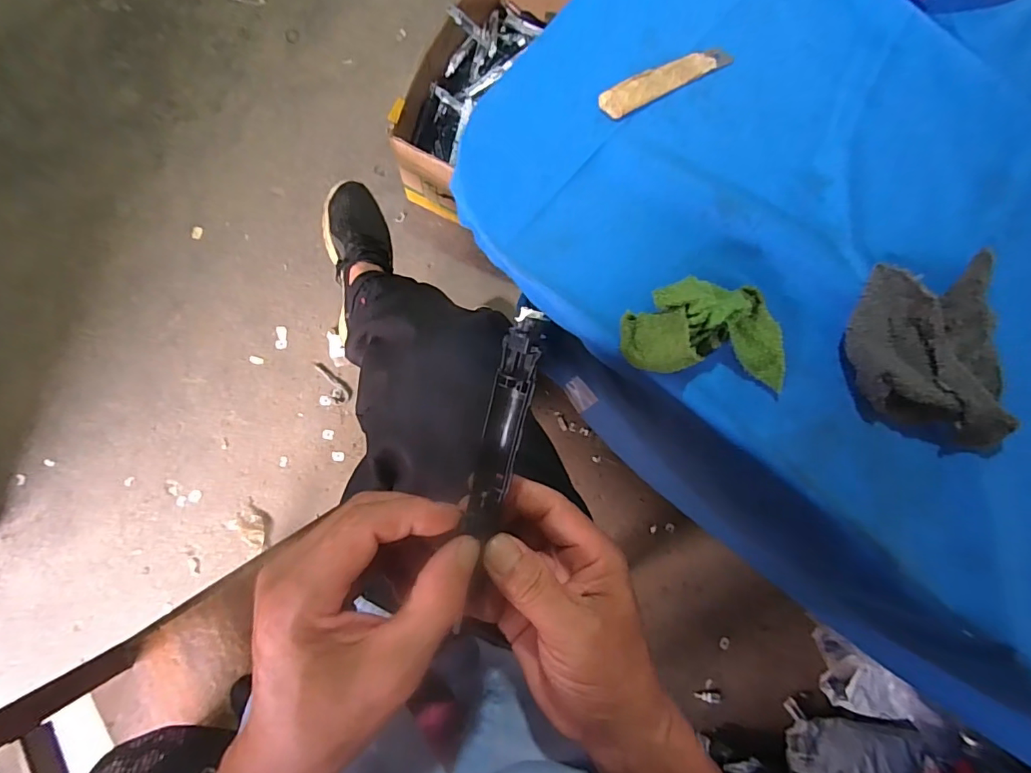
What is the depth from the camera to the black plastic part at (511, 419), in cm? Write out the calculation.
Opposite edges: (532, 305), (479, 538)
True span parallel to the image plane: about 12.1 cm
Apparent span = sqrt((532 - 479)^2 + (538 - 305)^2) = 239 px
Focal length: about 500 px
Distance from the camera = focal length * true span / apparent span = 500 * 12.1 / 239 = 25.3 cm
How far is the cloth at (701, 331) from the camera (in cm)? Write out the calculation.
Opposite edges: (621, 321), (784, 349)
True span parallel to the image plane: about 11.1 cm
Apparent span = sqrt((784 - 621)^2 + (349 - 321)^2) = 165 px
Distance from the camera = focal length * true span / apparent span = 500 * 11.1 / 165 = 33.6 cm
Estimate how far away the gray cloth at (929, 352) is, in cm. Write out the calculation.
Opposite edges: (980, 250), (979, 455)
True span parallel to the image plane: about 14.4 cm
Apparent span = sqrt((980 - 979)^2 + (455 - 250)^2) = 205 px
Distance from the camera = focal length * true span / apparent span = 500 * 14.4 / 205 = 35.1 cm
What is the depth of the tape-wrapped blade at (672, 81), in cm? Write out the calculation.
Opposite edges: (600, 110), (719, 50)
True span parallel to the image plane: about 10.2 cm
Apparent span = sqrt((719 - 600)^2 + (110 - 50)^2) = 133 px
Distance from the camera = focal length * true span / apparent span = 500 * 10.2 / 133 = 38.3 cm
